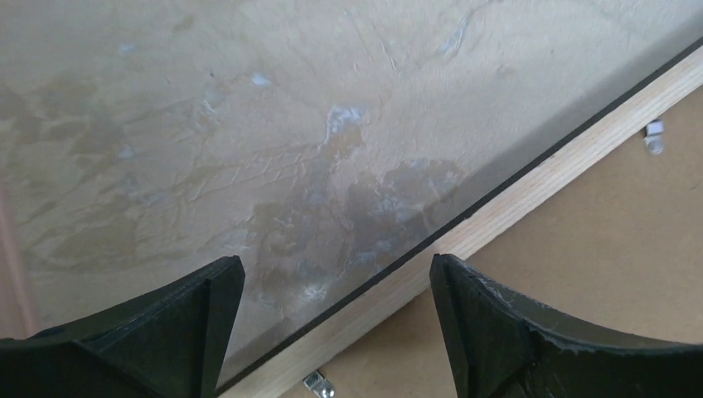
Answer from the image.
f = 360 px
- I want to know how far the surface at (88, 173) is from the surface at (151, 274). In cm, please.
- My estimate is 6 centimeters.
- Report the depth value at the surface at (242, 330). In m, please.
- That's 0.17 meters.
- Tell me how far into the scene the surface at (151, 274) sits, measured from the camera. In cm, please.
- 17 centimeters from the camera.
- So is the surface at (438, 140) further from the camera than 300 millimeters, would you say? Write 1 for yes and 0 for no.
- 0
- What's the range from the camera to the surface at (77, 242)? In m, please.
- Roughly 0.17 meters from the viewpoint.
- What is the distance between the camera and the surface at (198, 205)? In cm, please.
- Its depth is about 17 centimeters.
